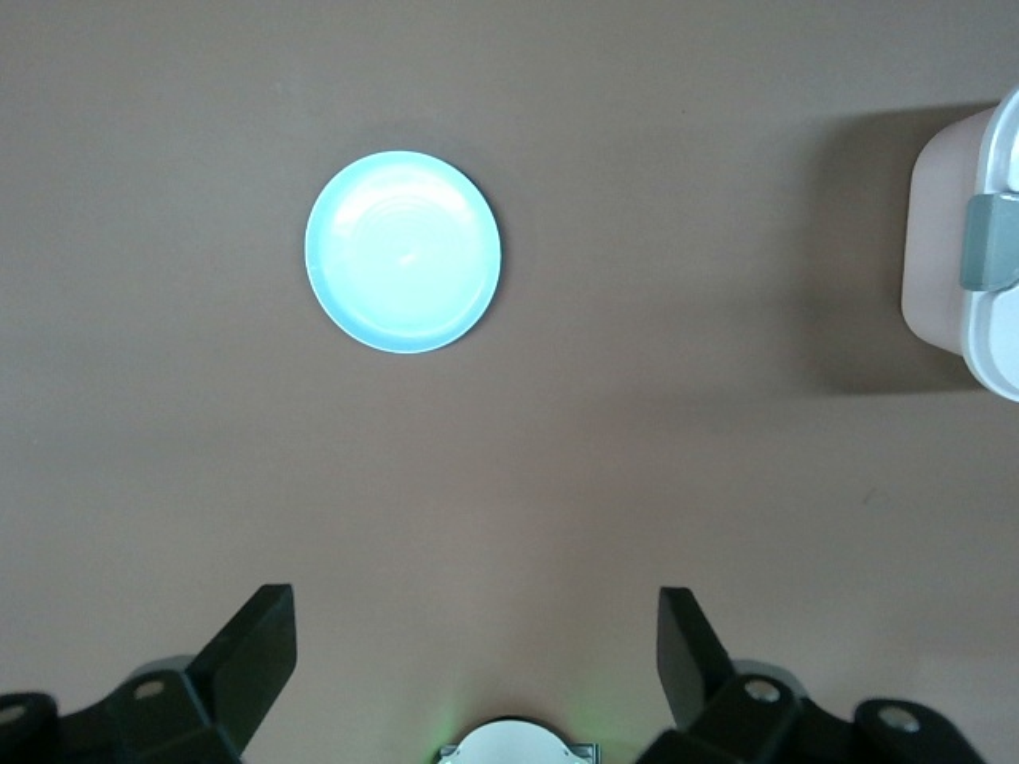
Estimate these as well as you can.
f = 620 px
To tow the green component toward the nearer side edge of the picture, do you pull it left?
no

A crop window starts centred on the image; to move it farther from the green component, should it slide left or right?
left

